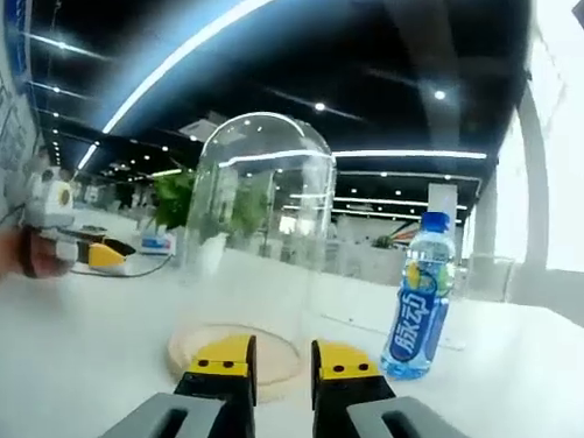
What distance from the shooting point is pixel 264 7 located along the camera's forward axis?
1718 millimetres

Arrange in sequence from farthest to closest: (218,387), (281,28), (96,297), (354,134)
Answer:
(354,134)
(281,28)
(96,297)
(218,387)

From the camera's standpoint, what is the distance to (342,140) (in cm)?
390.6

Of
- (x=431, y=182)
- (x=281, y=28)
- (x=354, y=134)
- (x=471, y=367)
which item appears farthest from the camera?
(x=431, y=182)

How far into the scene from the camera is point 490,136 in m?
2.741

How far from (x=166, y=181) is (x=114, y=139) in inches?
208.64

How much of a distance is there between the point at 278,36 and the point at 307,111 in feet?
4.432

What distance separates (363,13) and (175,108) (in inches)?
126.11

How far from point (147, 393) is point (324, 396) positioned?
0.182 metres

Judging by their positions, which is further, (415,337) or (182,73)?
(182,73)

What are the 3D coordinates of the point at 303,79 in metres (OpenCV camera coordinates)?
(0.158, -1.764, 2.773)

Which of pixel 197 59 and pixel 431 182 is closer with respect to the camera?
pixel 197 59

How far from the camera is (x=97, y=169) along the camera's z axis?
4092 mm

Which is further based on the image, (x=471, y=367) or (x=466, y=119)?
(x=466, y=119)

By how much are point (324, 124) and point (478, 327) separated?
359.3 cm

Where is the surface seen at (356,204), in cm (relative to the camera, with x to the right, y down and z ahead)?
(139.2, -31.5, 523.5)

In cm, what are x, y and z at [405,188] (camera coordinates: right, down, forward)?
(248.3, -67.5, 499.8)

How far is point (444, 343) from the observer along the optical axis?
0.343 metres

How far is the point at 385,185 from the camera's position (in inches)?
199.82

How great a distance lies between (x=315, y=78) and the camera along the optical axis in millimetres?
2709

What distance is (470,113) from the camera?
249.8 centimetres

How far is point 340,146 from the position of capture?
13.452 feet

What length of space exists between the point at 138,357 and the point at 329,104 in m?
3.486
